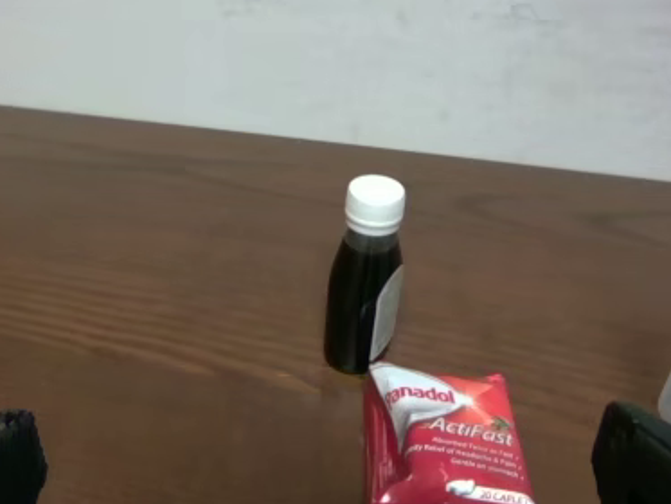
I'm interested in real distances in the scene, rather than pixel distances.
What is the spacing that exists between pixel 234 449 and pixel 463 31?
43.0 cm

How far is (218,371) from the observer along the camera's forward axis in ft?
1.110

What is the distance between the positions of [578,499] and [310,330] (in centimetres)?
17.2

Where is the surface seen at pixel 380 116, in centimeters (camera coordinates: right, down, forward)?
(4.5, -14.1, 60.2)

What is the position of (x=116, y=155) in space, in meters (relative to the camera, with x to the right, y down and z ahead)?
(-0.219, -0.096, 0.566)

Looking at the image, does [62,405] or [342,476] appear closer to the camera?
[342,476]

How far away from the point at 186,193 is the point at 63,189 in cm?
10.9

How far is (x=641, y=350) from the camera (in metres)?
0.382

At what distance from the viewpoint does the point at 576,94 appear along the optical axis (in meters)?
0.563

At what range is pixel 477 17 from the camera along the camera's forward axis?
1.760 feet

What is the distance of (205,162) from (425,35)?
0.244 meters

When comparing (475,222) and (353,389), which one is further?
(475,222)

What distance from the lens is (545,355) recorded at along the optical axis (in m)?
0.370

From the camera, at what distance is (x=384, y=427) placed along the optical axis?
0.285 m

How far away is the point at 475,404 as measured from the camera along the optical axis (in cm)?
28.3

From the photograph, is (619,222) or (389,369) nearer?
(389,369)

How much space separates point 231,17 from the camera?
1.867 ft

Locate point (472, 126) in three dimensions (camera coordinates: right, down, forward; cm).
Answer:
(13.7, -12.7, 59.4)

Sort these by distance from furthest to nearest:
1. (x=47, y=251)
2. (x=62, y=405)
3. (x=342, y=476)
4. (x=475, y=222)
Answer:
(x=475, y=222), (x=47, y=251), (x=62, y=405), (x=342, y=476)

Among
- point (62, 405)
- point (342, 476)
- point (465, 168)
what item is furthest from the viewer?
point (465, 168)

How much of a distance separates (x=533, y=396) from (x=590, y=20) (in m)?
0.363

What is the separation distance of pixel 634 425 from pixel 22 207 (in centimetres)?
49.5

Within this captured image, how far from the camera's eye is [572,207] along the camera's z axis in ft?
1.756
